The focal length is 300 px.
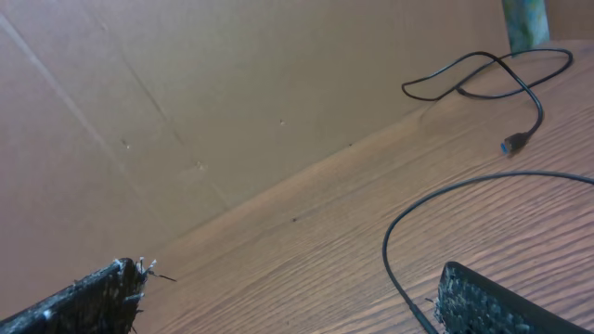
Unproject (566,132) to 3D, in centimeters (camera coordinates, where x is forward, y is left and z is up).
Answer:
(35.7, -32.6, 4.0)

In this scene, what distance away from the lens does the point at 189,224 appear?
2.199ft

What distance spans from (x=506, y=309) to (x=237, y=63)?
0.565m

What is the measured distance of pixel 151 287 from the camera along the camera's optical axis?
53.8 centimetres

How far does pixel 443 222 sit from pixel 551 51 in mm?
457

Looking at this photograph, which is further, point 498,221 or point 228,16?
point 228,16

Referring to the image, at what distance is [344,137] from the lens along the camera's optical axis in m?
0.635

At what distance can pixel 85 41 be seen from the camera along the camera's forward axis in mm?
524

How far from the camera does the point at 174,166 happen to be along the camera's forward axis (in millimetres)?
622

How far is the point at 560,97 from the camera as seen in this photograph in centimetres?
42.0

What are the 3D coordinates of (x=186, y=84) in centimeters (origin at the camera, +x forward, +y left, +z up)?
(56.8, 20.5, 15.2)

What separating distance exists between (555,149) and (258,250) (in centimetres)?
40.7

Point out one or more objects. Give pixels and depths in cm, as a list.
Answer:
- blue-tipped plug [510,147]: 37.2 cm
- cardboard wall [186,93]: 57.3 cm

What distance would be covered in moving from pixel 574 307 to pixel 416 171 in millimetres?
248

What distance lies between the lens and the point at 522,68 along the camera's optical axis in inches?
21.61

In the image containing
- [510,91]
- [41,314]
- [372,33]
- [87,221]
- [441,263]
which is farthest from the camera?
[87,221]

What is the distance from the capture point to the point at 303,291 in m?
0.351

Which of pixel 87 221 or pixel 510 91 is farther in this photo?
pixel 87 221
